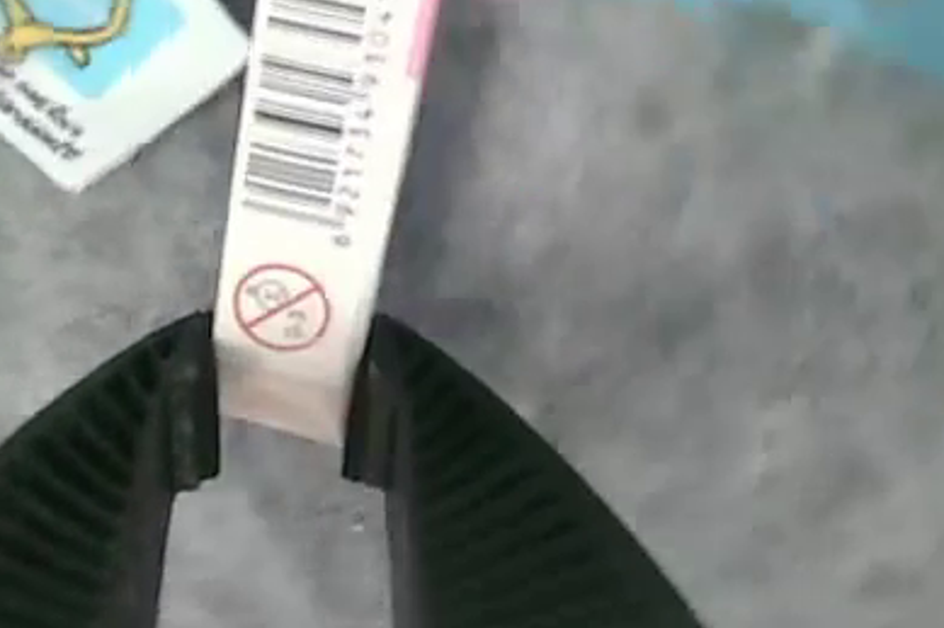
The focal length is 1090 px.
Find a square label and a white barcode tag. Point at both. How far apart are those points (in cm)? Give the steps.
Square label: at (35, 25), depth ~ 10.6 cm
White barcode tag: at (319, 158), depth ~ 10.8 cm
Gap across the image ~ 3.0 cm
Depth gap = 10.8 - 10.6 = 0.2 cm
Total distance = sqrt(gap across the image**2 + depth gap**2) = sqrt(3.0**2 + 0.2**2) = 3.0 cm
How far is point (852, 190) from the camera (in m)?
0.126
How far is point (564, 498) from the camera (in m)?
0.100
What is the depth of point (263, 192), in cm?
11.1
